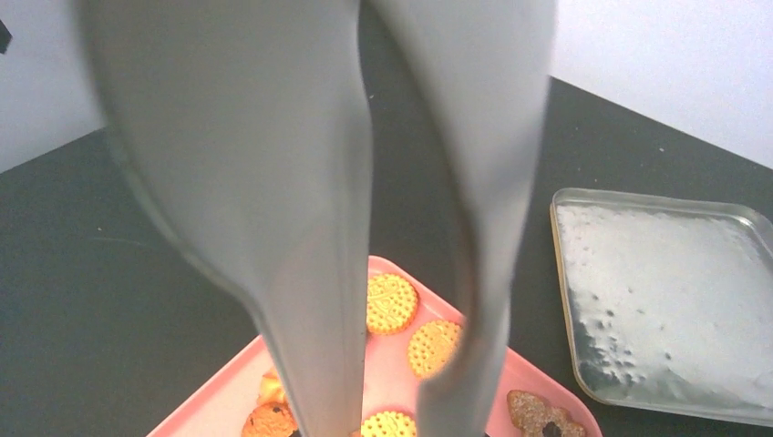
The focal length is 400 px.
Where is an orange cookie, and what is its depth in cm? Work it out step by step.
Position in the image: (393, 298)
Edge pixels: (392, 274), (392, 333)
Size in the image = 333 - 274 = 59 px
Physical size ≈ 4.6 cm
Depth = focal length * physical size / size in the image = 400 * 4.6 / 59 = 31.2 cm
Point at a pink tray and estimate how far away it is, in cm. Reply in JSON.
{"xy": [211, 414], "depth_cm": 26.2}
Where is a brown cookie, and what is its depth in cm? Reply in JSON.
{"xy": [264, 416], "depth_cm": 24.6}
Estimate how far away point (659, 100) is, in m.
0.46
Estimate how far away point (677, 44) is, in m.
0.41
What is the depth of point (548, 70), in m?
0.53
